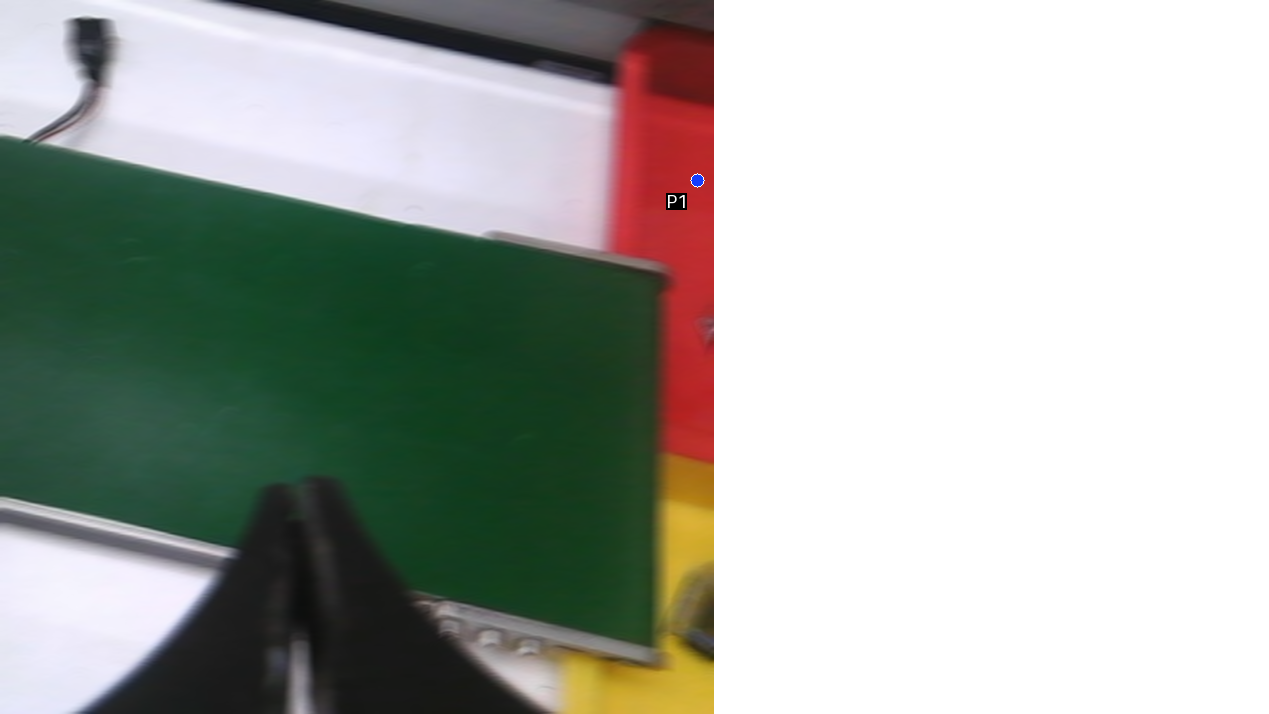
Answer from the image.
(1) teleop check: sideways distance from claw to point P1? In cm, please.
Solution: 21.8 centimeters to the right
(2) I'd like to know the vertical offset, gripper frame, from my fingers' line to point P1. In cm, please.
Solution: 0.9 centimeters up
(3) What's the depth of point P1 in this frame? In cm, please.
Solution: 41.4 centimeters
